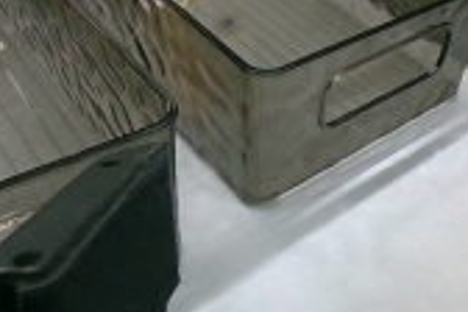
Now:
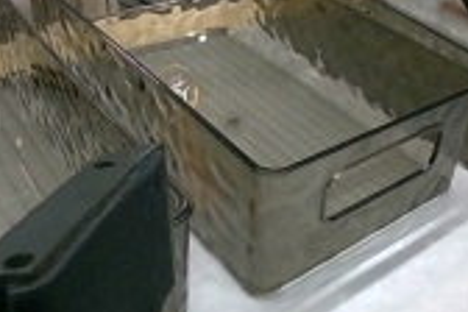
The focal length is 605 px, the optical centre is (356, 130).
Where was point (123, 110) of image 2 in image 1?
[105, 8]
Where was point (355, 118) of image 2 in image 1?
[357, 18]
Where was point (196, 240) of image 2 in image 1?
[187, 147]
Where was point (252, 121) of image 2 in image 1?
[246, 21]
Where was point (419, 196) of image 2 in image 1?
[425, 101]
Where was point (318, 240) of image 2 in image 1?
[318, 148]
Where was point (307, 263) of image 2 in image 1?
[306, 171]
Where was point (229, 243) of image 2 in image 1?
[223, 150]
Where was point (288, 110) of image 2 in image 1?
[285, 10]
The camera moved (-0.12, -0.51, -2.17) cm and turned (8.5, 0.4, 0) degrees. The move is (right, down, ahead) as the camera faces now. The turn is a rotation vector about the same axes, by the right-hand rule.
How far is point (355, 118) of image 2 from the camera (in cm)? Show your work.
Match in image 1: (357, 18)
Lens distortion: small
Without the rotation = (357, 18) rotated by (-8.5, -0.4, 0) degrees = (353, 109)
Shift in y = 109 - 118 = -9 px, too small to triangulate
Depth ≈ 42.3 cm
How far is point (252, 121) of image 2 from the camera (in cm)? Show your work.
Match in image 1: (246, 21)
Lens distortion: small
Without the rotation = (246, 21) rotated by (-8.5, -0.4, 0) degrees = (243, 112)
Shift in x = 243 - 252 = -9 px, too small to triangulate
Depth ≈ 40.4 cm
